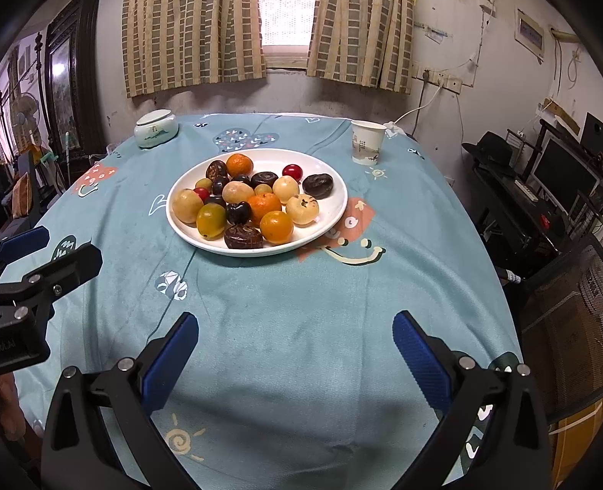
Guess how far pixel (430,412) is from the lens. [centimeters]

14.5 cm.

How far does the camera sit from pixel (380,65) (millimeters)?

733 mm.

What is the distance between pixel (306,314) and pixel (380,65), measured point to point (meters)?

1.018 m.

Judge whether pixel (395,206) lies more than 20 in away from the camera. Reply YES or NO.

NO.

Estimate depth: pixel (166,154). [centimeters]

46.9 cm.

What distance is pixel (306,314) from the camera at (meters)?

0.221 m.

